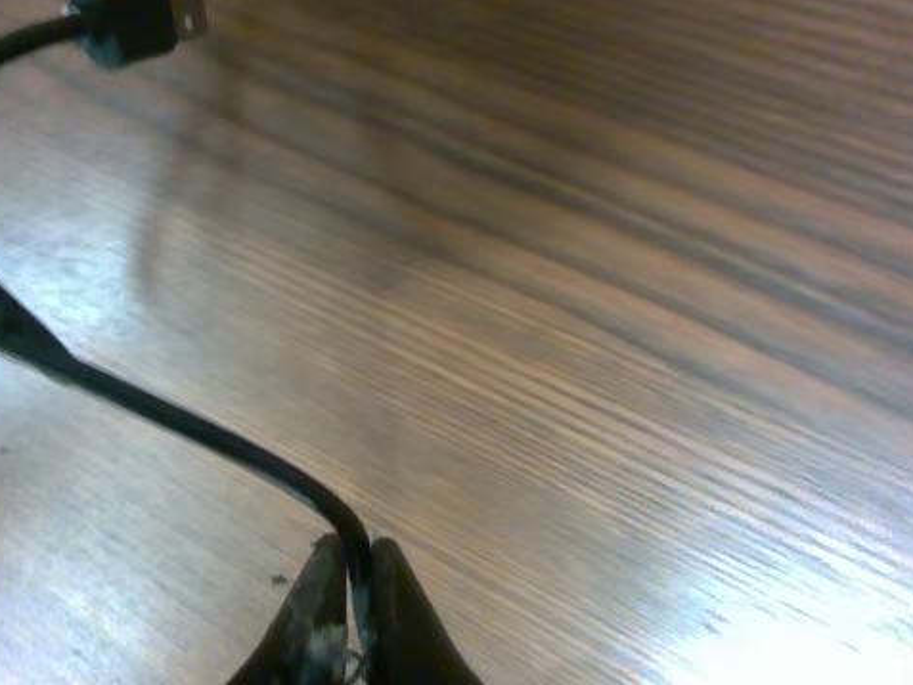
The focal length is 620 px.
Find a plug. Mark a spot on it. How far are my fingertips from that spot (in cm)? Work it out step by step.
Where the fingertips would meet: at (364, 566), depth ≈ 9.5 cm
Plug: at (138, 27), depth ≈ 14.2 cm
Ahead = object depth - fingertip depth = 14.2 - 9.5 = 4.7 cm
Right of the fingertips ≈ -5.2 cm
Down from the fingertips ≈ -10.7 cm
Total distance = √(ahead² + right² + down²) = √(4.7² + (-5.2)² + (-10.7)²) = 12.8 cm
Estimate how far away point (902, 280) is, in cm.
10.2
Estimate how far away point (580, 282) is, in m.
0.124
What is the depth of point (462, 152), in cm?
12.7
